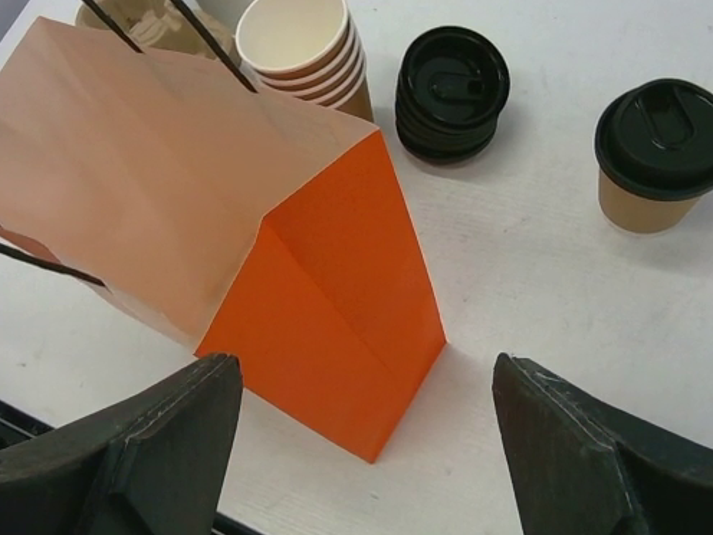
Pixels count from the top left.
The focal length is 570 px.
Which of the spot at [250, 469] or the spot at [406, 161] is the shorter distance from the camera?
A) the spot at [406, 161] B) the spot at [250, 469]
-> B)
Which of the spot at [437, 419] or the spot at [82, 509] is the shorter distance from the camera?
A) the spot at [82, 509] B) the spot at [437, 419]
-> A)
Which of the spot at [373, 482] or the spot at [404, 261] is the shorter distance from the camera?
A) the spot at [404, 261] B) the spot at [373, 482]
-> A)
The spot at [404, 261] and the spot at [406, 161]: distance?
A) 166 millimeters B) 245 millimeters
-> B)
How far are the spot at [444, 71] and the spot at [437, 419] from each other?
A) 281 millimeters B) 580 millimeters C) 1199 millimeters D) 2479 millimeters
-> A)
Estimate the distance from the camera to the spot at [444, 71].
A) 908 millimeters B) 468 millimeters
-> B)
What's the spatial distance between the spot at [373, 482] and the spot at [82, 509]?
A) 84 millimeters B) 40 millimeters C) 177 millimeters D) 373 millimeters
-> D)
